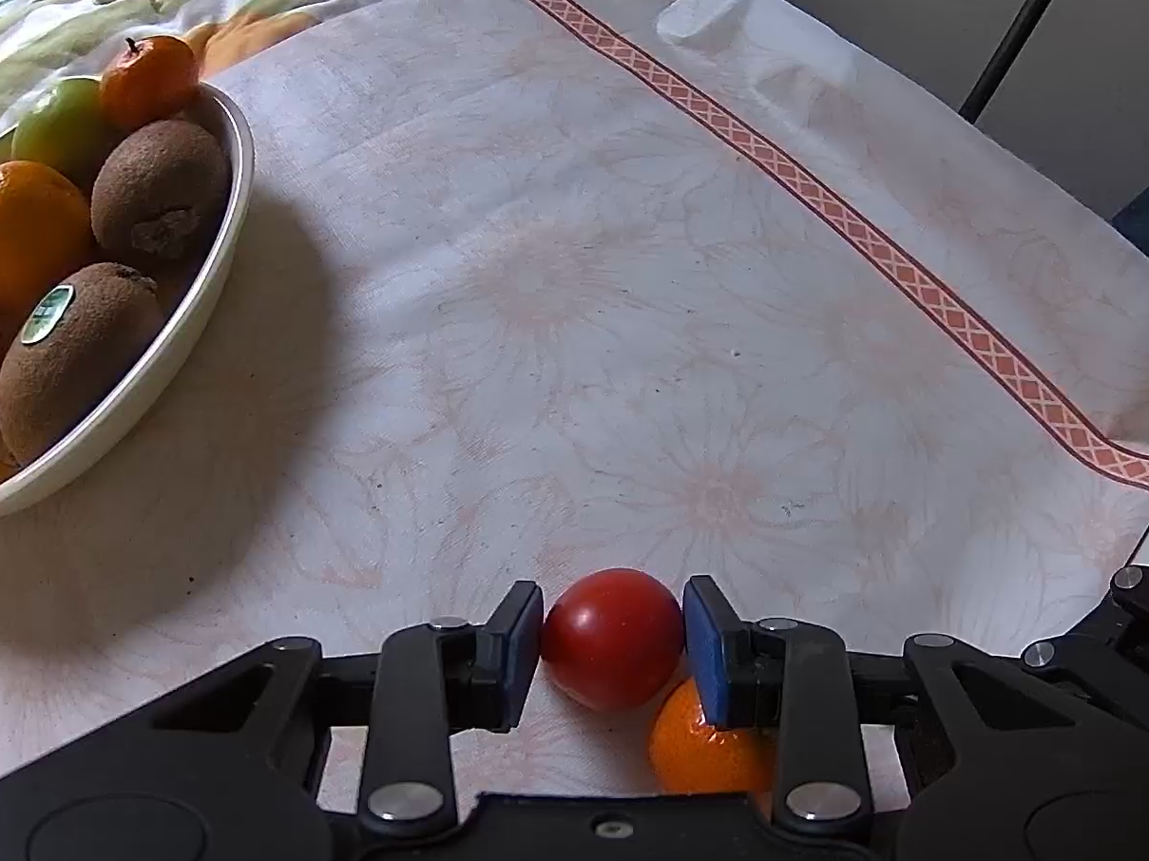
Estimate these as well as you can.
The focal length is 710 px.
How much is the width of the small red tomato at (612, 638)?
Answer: 3.2 cm
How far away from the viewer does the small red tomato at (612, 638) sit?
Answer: 14.2 cm
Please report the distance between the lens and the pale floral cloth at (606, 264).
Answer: 22.7 cm
